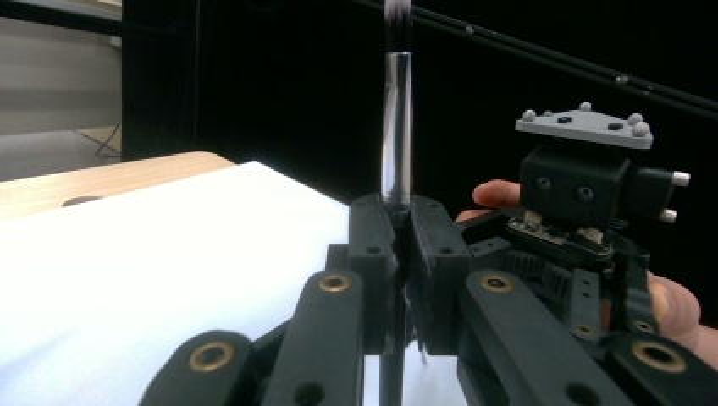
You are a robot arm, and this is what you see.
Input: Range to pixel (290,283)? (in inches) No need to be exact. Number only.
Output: 14
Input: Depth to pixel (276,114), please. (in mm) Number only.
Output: 1348
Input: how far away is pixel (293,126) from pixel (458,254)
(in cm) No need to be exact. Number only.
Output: 130
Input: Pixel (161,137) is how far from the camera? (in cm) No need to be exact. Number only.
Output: 136
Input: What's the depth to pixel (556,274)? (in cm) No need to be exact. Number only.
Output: 17
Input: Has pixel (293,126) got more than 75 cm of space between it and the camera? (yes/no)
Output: Yes
